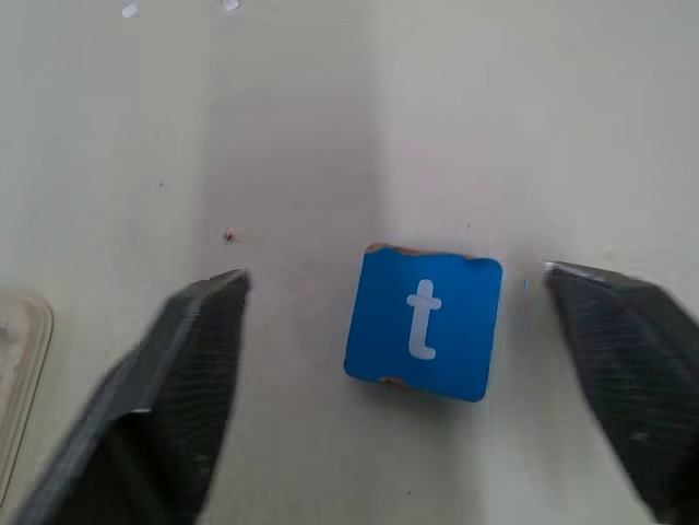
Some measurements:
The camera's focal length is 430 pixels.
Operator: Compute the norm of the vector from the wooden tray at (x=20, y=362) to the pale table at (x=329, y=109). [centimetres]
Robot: 11.2 cm
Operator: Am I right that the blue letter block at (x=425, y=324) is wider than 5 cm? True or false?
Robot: false
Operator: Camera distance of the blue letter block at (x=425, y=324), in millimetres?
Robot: 92 mm
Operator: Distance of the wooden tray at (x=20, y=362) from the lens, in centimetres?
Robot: 11.8 cm
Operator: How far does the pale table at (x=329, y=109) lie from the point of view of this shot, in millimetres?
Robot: 125 mm
